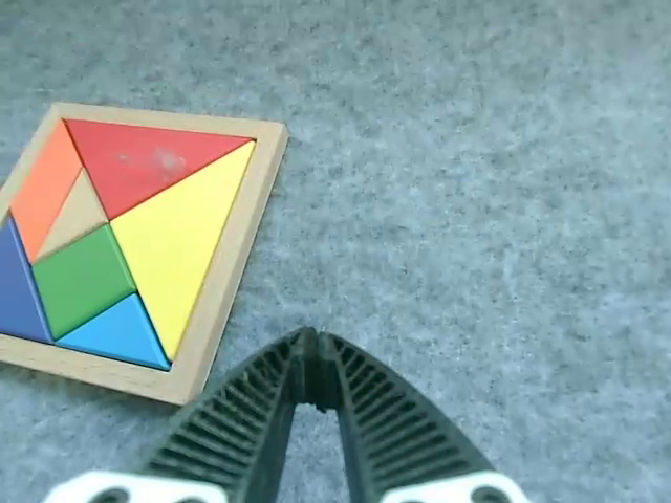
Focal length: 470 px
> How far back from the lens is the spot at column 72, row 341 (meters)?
0.173 metres
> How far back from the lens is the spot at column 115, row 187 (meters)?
0.201 metres
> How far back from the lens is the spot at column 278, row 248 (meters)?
0.189 metres
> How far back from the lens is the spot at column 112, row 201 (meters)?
0.198 metres
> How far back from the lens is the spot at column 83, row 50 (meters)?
0.258 metres
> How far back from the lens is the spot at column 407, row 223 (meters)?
0.186 metres
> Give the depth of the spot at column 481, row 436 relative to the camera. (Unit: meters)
0.150 metres
